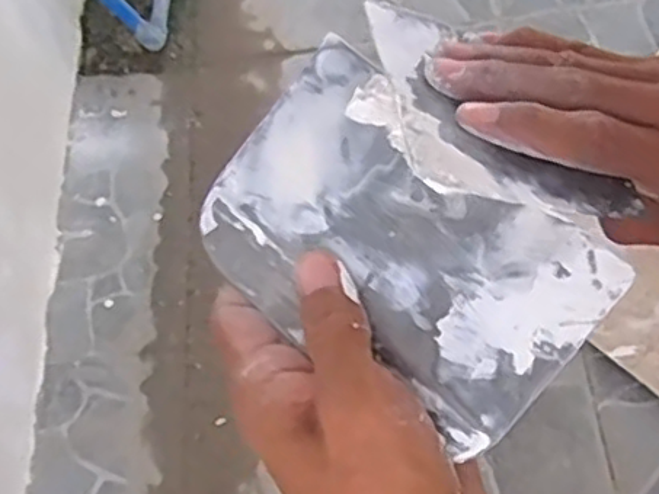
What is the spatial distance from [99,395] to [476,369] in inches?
24.62

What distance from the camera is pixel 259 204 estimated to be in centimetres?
31.6

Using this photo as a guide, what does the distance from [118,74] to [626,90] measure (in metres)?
0.854

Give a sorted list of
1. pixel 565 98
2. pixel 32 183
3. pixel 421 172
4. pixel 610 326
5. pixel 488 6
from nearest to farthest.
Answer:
pixel 421 172
pixel 565 98
pixel 610 326
pixel 32 183
pixel 488 6

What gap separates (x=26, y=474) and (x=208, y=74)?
0.517m

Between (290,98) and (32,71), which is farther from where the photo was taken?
(32,71)

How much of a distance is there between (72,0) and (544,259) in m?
0.934

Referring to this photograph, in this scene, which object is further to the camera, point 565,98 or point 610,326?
point 610,326

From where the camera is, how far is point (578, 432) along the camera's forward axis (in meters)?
0.748

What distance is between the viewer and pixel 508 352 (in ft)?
0.892

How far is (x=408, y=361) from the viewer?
0.285m

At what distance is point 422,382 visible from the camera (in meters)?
0.283

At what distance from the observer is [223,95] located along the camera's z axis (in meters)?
1.027

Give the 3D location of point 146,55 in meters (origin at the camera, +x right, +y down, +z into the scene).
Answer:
(-0.233, -0.243, 1.068)

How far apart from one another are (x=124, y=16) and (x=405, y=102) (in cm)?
80.7

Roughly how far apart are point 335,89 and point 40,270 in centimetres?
64.6

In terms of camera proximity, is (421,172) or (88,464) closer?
(421,172)

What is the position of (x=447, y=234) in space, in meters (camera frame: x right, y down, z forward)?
(0.041, -0.004, 0.285)

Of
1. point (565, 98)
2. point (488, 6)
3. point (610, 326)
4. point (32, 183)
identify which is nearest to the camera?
point (565, 98)

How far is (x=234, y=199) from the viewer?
32.0 centimetres

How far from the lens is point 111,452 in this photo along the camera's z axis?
798mm

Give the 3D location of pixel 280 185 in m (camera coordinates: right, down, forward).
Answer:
(-0.019, -0.023, 0.314)

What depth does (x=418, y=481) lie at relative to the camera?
25.3 centimetres
